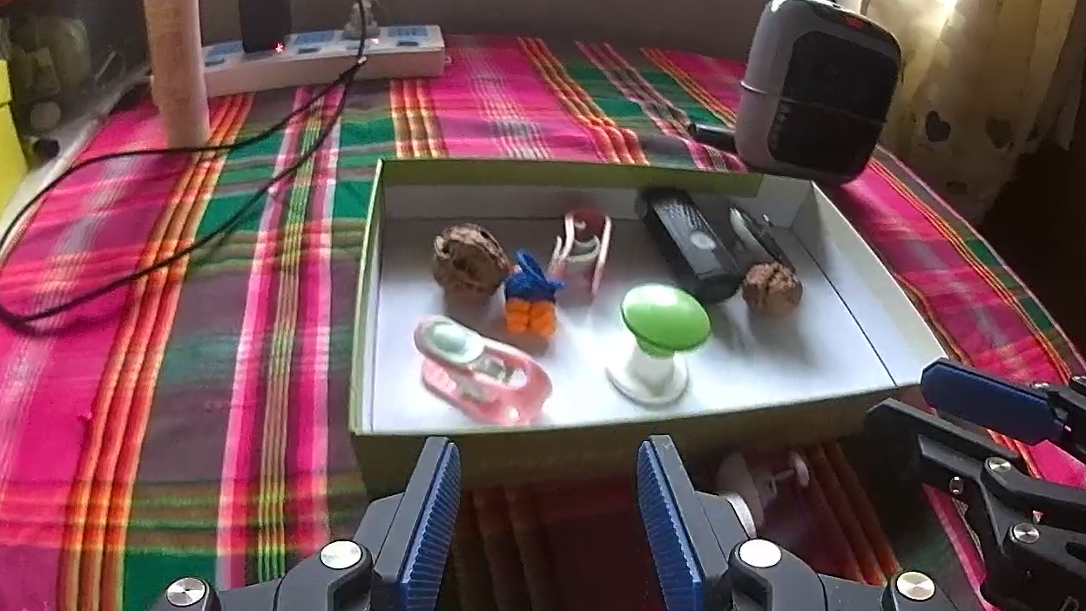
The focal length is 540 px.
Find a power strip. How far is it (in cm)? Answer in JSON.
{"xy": [405, 50], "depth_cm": 37.9}
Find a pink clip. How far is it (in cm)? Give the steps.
Location: (492, 381)
Opposite edges: (417, 347), (543, 405)
Apparent size = √((543 - 417)² + (405 - 347)²) = 139 px
Real size ≈ 4.6 cm
Depth = focal length × real size / apparent size = 540 × 4.6 / 139 = 17.9 cm
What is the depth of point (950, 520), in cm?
17.4
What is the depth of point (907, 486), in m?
0.185
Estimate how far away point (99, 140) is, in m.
0.298
